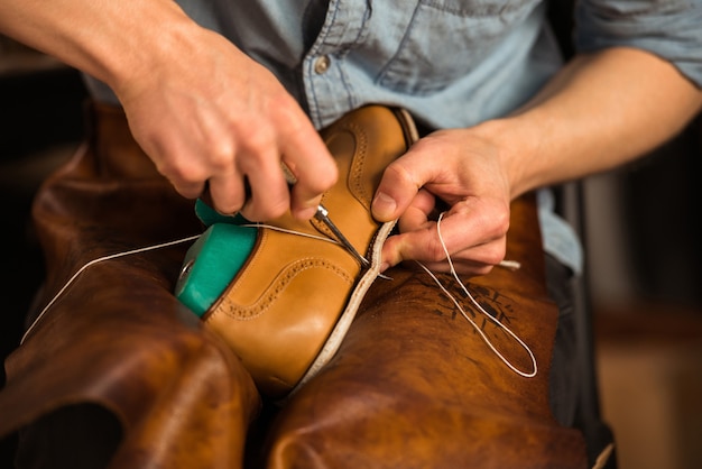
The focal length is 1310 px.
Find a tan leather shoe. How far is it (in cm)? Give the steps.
Location: (311, 263)
Endpoints: (252, 375), (394, 110)
Size in the image = √((394 - 252)² + (375 - 110)²) = 301 px
Physical size ≈ 24.0 cm
Depth = focal length × physical size / size in the image = 1310 × 24.0 / 301 = 104.5 cm
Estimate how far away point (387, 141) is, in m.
1.170
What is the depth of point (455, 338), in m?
1.064
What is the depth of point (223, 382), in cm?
92.6
